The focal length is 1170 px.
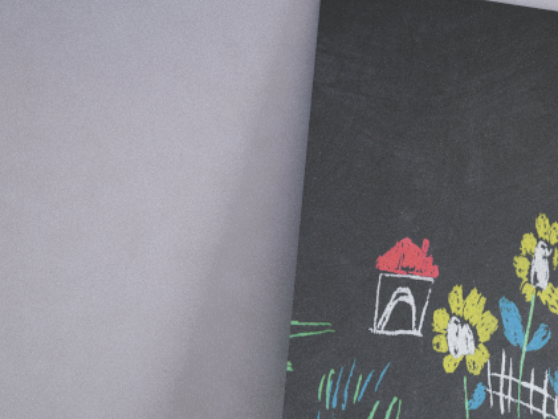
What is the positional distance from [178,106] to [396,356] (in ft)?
3.30

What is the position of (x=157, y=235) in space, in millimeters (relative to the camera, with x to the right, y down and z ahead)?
(-366, 81, 3604)

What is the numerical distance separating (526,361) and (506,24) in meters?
1.07

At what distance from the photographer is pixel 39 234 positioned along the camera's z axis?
357 cm

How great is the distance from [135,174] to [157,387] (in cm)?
65

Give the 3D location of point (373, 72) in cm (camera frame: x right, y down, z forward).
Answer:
(29, -42, 365)

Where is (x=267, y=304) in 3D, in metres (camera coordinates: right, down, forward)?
(-0.04, 0.29, 3.61)

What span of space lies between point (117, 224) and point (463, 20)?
1248mm

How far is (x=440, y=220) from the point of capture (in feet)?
11.7

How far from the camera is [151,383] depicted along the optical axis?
3558 mm

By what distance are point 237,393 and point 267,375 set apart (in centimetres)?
10

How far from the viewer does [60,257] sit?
357cm

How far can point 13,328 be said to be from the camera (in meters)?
3.54

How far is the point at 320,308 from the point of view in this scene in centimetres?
349

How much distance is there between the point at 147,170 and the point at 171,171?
7cm

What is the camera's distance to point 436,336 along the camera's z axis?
11.5 ft

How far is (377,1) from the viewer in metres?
3.70

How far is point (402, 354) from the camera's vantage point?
349 cm
